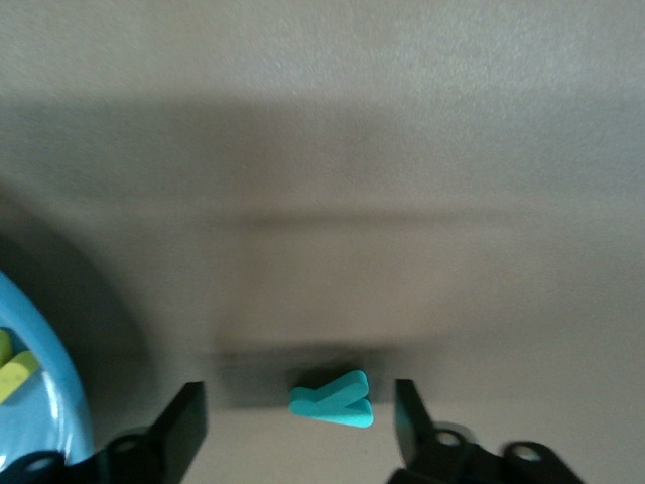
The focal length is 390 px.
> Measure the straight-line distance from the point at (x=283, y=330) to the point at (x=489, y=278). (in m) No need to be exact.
0.08 m
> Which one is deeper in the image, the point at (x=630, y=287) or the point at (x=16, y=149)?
The point at (x=630, y=287)
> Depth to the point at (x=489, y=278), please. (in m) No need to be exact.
0.15 m
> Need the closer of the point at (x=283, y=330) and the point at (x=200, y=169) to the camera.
The point at (x=200, y=169)
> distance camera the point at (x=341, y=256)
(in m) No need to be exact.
0.14 m
